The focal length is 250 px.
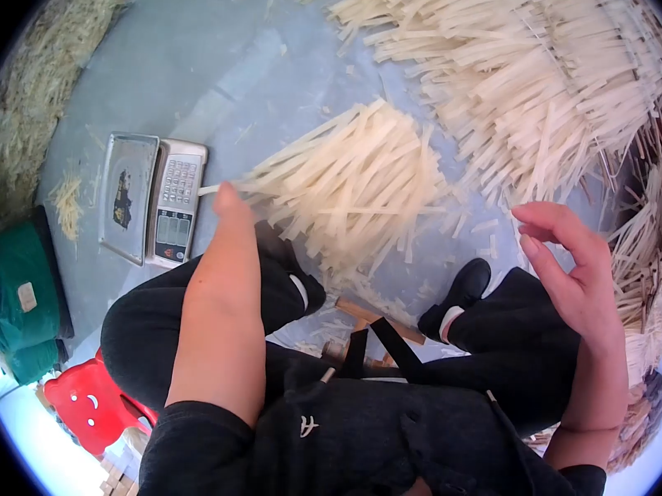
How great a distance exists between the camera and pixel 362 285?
0.616 meters

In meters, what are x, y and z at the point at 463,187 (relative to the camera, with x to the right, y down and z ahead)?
(0.324, -0.148, 0.549)

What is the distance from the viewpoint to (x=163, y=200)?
530mm

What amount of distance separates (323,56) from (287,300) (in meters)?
0.575

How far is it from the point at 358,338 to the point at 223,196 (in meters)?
0.353

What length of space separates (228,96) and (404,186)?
1.643 feet

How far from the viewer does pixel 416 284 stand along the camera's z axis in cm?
61.6

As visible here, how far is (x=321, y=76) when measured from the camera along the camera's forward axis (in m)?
0.512

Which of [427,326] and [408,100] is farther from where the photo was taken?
[427,326]

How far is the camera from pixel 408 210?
0.533 metres

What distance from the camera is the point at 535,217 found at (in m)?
0.156

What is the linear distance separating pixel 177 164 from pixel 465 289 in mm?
781

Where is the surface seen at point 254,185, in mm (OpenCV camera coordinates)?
(-167, -136, 523)

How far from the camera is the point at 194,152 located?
533 mm

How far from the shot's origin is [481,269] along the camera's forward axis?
1.896 ft

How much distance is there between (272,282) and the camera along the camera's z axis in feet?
1.535

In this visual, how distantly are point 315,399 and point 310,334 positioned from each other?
1.595 feet

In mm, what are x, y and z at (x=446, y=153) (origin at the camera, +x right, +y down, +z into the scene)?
(280, -234, 547)

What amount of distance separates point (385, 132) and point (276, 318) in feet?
1.404
